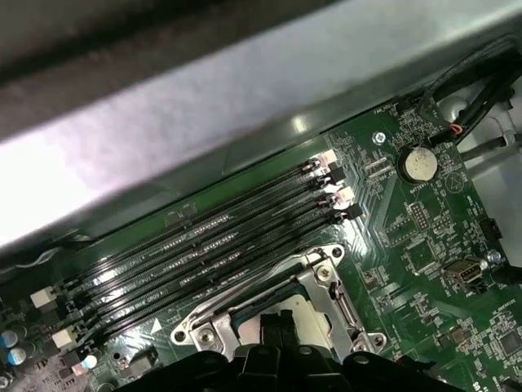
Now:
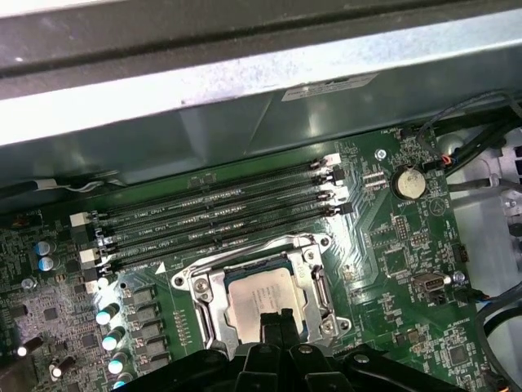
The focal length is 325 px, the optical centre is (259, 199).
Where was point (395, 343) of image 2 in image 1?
[439, 346]
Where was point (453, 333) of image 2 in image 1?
[500, 320]
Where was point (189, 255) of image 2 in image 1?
[185, 303]
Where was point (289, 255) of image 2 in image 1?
[299, 278]
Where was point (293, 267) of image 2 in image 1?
[307, 291]
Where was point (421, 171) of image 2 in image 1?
[428, 147]
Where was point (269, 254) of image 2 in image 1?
[277, 282]
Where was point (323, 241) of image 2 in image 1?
[335, 251]
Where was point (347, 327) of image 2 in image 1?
[381, 342]
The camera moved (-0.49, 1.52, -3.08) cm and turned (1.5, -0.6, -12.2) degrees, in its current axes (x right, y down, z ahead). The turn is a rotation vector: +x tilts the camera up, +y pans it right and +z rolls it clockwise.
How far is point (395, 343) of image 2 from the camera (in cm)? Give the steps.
Same point in image 1: (439, 346)
Lens distortion: small
With the camera's turn undone = (439, 346) rotated by (-1.5, 0.6, 12.2) degrees = (409, 393)
Parallax in y = 393 - 343 = 50 px
Pixels from centre = 393 - 199 = 194 px
Depth = (focal length * move down - pixels from centre * move ahead) / parallax = (325 * 1.52 - 194 * (-3.08)) / 50 = (494 - (-597.52)) / 50 = 1091.52 / 50 = 21.8 cm
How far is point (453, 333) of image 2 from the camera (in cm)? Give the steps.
Same point in image 1: (500, 320)
Lens distortion: small
With the camera's turn undone = (500, 320) rotated by (-1.5, 0.6, 12.2) degrees = (476, 380)
Parallax in y = 380 - 333 = 47 px
Pixels from centre = 380 - 199 = 181 px
Depth = (focal length * move down - pixels from centre * move ahead) / parallax = (325 * 1.52 - 181 * (-3.08)) / 47 = (494 - (-557.48)) / 47 = 1051.48 / 47 = 22.4 cm
